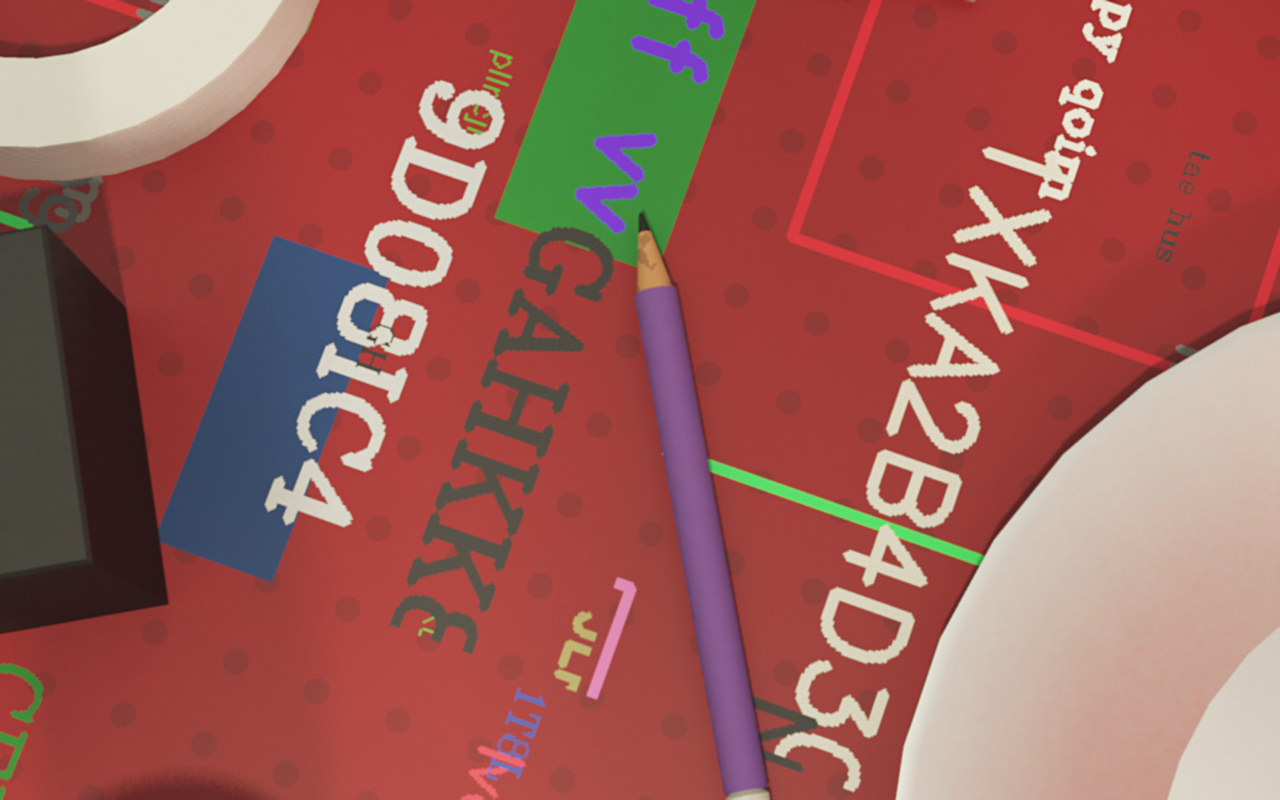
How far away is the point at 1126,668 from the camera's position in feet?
1.593

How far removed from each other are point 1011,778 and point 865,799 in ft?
0.098

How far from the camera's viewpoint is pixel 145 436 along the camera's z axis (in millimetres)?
506

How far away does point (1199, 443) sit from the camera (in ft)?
1.596

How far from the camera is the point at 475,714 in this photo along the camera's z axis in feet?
1.626

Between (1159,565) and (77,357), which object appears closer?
(77,357)

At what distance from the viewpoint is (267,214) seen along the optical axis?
51.4cm

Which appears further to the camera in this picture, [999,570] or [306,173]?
[306,173]

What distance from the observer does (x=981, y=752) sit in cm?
47.6

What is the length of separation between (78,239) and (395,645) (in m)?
0.103

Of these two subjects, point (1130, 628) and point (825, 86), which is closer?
point (1130, 628)

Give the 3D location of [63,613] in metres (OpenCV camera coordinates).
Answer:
(-0.108, 0.040, 0.486)

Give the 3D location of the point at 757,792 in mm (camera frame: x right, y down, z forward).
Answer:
(22, 73, 485)

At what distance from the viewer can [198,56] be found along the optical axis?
495mm

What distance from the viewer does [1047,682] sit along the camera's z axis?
48.1cm

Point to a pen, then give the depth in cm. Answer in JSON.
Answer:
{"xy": [698, 527], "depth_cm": 49.3}

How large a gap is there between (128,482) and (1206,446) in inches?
7.92
